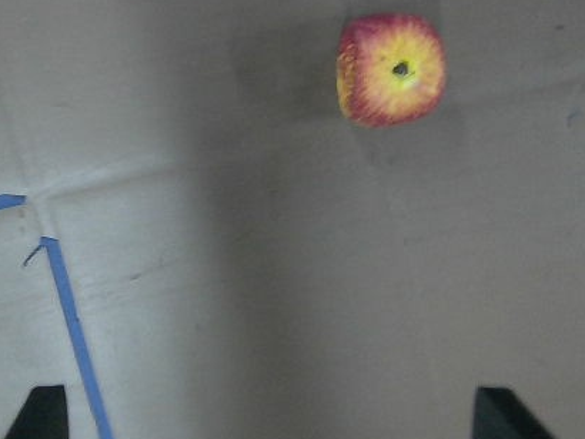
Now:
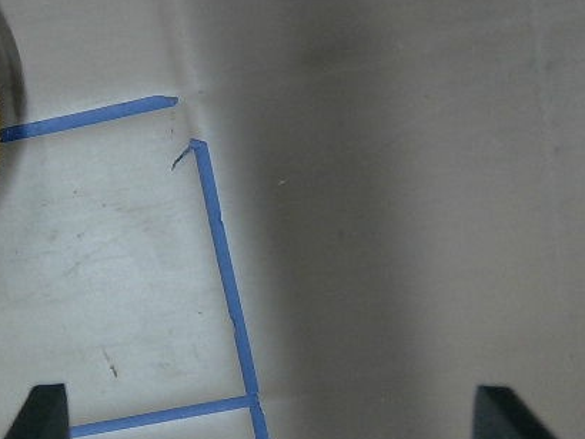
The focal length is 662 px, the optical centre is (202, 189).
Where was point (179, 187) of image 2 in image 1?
[31, 285]
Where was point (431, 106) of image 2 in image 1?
[279, 200]
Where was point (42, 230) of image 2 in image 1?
out of view
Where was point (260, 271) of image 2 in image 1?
[118, 366]
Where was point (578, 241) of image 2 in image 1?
[433, 328]
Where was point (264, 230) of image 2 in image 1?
[120, 325]
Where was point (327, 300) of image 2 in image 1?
[187, 392]
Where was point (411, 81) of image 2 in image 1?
[258, 177]
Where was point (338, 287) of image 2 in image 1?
[198, 379]
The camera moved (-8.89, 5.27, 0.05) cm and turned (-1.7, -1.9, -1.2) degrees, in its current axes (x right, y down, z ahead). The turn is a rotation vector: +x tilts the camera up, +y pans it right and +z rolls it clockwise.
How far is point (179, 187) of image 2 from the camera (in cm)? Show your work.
Match in image 1: (31, 285)
Lens distortion: small
Without the rotation = (31, 285) rotated by (1.7, 1.9, 1.2) degrees = (53, 261)
Shift in x = 53 - 179 = -126 px
Pixels from centre = 53 - 202 = -149 px
Depth = (focal length * move right - pixels from centre * move ahead) / shift = (662 * (-8.89) - (-149) * 0.05) / (-126) = (-5885.18 - (-7.45)) / (-126) = -5877.73 / (-126) = 46.6 cm
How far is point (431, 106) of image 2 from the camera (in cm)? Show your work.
Match in image 1: (279, 200)
Lens distortion: small
Without the rotation = (279, 200) rotated by (1.7, 1.9, 1.2) degrees = (301, 182)
Shift in x = 301 - 431 = -130 px
Pixels from centre = 301 - 202 = 99 px
Depth = (focal length * move right - pixels from centre * move ahead) / shift = (662 * (-8.89) - 99 * 0.05) / (-130) = (-5885.18 - 4.95) / (-130) = -5890.13 / (-130) = 45.3 cm
